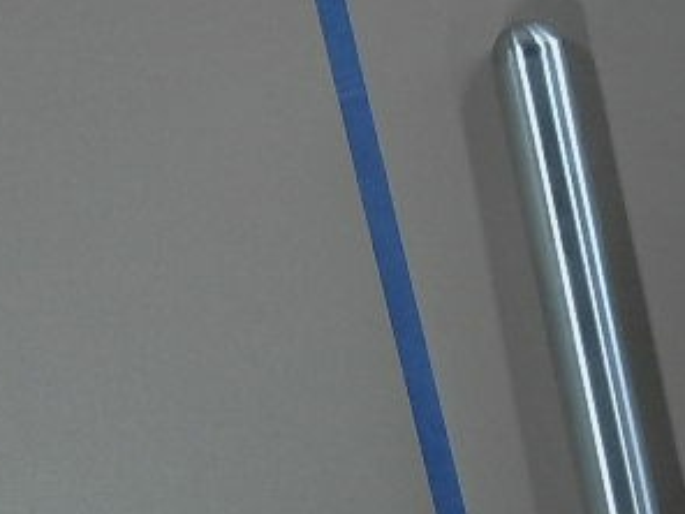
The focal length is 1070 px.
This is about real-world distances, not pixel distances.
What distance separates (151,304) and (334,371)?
65 millimetres

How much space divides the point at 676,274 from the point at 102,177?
0.639ft

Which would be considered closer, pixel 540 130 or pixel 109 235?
pixel 540 130

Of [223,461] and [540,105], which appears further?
[223,461]

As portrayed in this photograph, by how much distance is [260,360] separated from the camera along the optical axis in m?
0.367

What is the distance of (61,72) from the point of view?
0.355 meters

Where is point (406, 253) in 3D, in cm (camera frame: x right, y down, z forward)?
(2.1, -0.1, 36.1)

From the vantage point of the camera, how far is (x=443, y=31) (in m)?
0.350

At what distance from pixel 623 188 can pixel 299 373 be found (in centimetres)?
12.5

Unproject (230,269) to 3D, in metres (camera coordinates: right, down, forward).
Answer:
(-0.037, 0.004, 0.363)

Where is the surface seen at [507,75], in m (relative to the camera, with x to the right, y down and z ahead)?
(0.053, -0.058, 0.340)

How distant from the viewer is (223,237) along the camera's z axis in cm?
36.2

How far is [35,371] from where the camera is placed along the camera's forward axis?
1.211 ft

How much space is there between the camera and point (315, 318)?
0.365m

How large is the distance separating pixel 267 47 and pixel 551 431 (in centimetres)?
16.1

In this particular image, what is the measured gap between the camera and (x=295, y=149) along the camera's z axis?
35.7 cm

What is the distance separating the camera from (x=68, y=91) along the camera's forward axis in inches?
14.02

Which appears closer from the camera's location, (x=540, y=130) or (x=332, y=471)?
(x=540, y=130)

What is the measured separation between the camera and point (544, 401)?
36.7 cm

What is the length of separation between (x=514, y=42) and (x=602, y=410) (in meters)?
0.122

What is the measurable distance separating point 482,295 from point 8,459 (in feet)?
0.549
